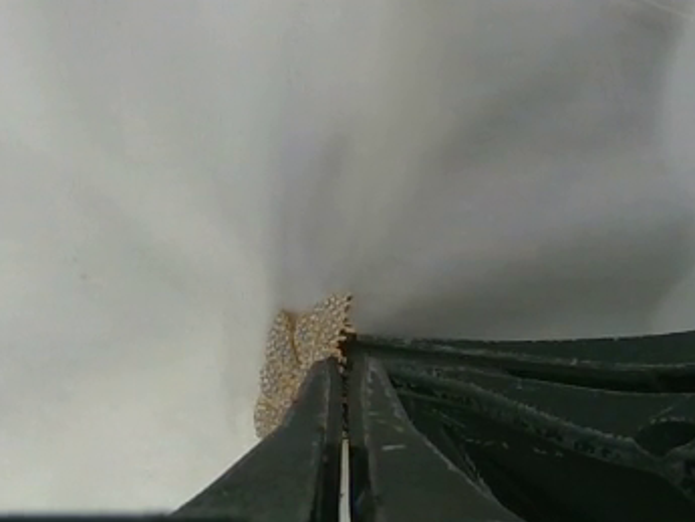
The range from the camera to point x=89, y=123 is 16.9cm.
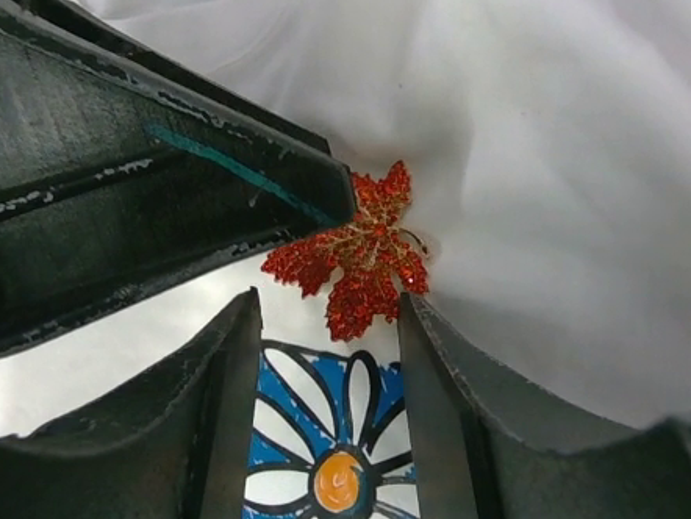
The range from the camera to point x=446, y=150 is 14.3cm.
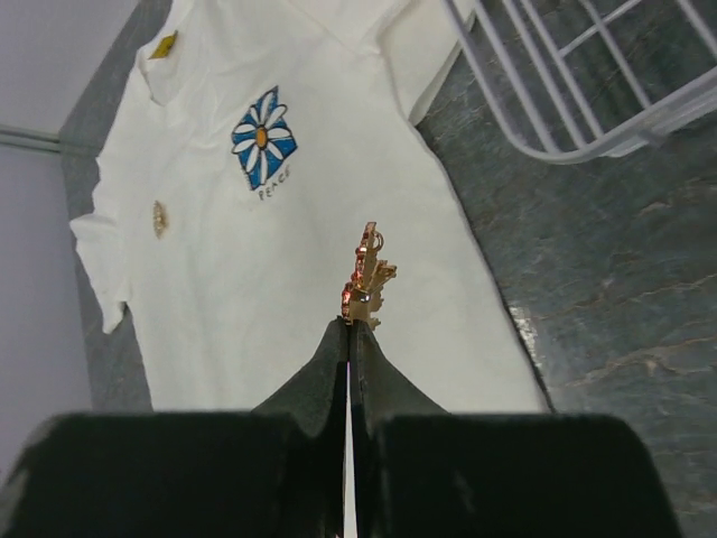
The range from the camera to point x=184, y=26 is 49.4cm.
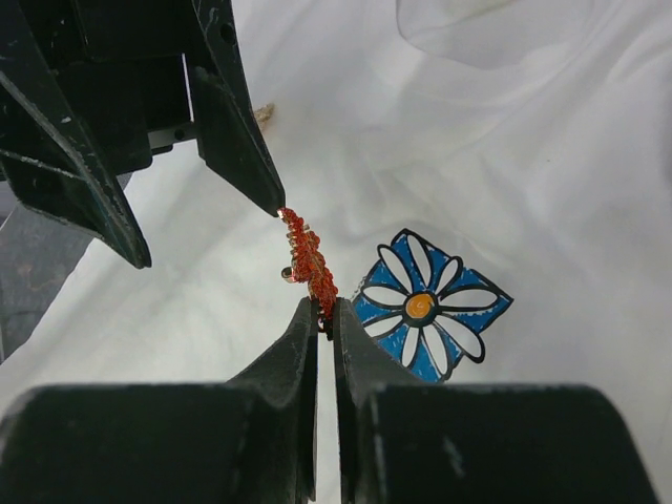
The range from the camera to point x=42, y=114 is 13.3cm.
